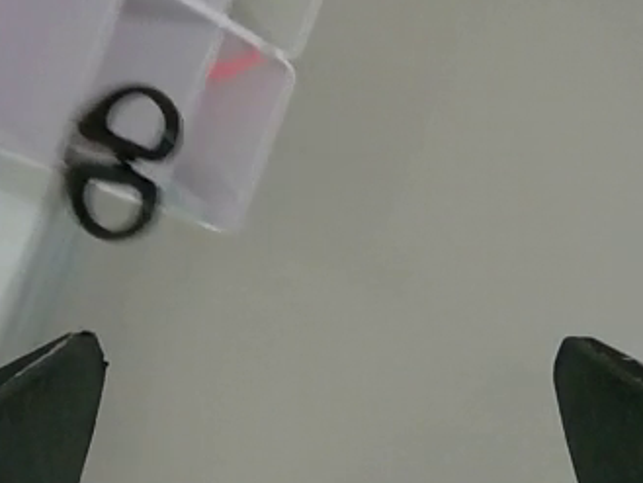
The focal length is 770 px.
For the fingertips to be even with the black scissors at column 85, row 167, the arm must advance 162 millimeters.
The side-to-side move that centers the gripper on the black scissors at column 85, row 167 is 105 millimeters to the left.
